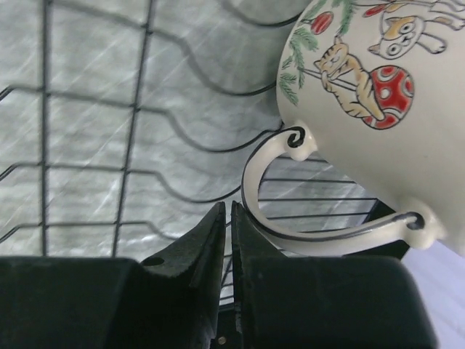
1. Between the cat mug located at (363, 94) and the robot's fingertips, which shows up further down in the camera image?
The robot's fingertips are further down in the camera image.
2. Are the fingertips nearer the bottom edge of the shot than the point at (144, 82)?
Yes.
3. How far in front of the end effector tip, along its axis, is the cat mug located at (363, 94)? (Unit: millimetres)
The cat mug located at (363, 94): 20 millimetres.
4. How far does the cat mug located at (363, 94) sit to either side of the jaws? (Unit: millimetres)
I'd say 58 millimetres right.
